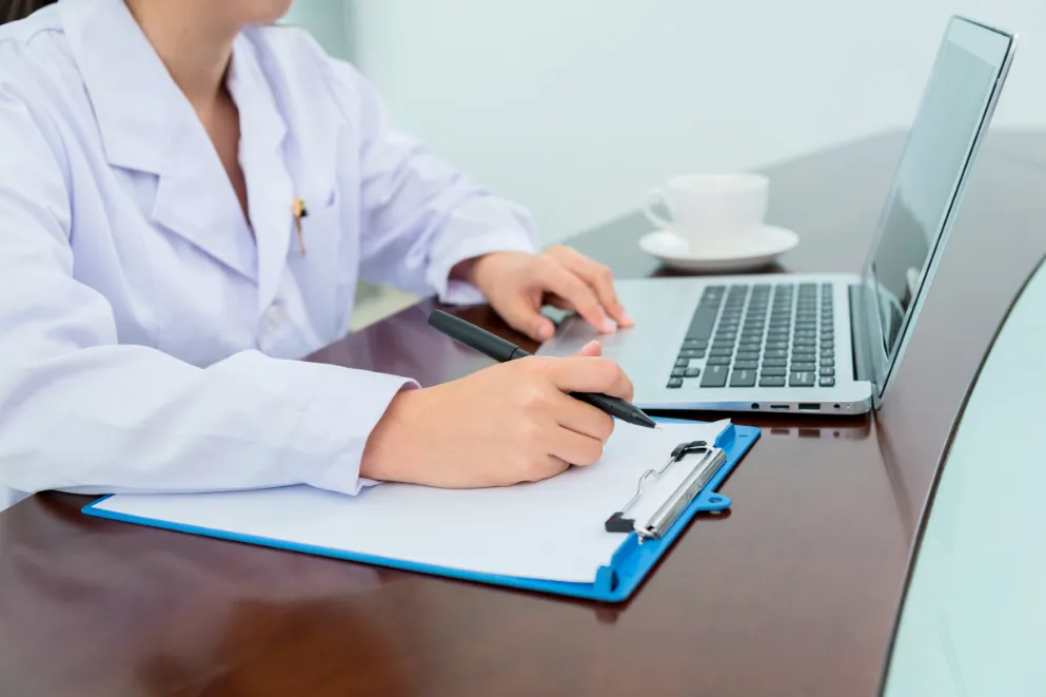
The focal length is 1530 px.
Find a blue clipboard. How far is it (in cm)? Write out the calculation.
Location: (605, 582)
Opposite edges: (89, 514), (726, 503)
Span in pixels = √((726 − 89)² + (514 − 503)²) = 637 px
Physical span ≈ 30.4 cm
Distance from the camera = focal length × physical span / span in pixels = 1530 × 30.4 / 637 = 73.0 cm
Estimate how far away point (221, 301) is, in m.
1.115
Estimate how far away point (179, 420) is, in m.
0.842
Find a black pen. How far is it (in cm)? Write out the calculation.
Location: (515, 352)
Opposite edges: (431, 314), (656, 426)
Span in pixels = √((656 − 431)² + (426 − 314)²) = 251 px
Physical span ≈ 15.3 cm
Distance from the camera = focal length × physical span / span in pixels = 1530 × 15.3 / 251 = 93.3 cm
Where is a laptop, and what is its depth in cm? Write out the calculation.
Location: (815, 308)
Opposite edges: (638, 405), (1013, 46)
Span in pixels = √((1013 − 638)² + (405 − 46)²) = 519 px
Physical span ≈ 32.4 cm
Distance from the camera = focal length × physical span / span in pixels = 1530 × 32.4 / 519 = 95.5 cm
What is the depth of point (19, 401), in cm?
84.6
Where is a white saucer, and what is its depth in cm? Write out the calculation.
Location: (719, 250)
Opposite edges: (644, 250), (797, 244)
Span in pixels = √((797 − 644)² + (250 − 244)²) = 153 px
Physical span ≈ 12.2 cm
Distance from the camera = focal length × physical span / span in pixels = 1530 × 12.2 / 153 = 122.0 cm
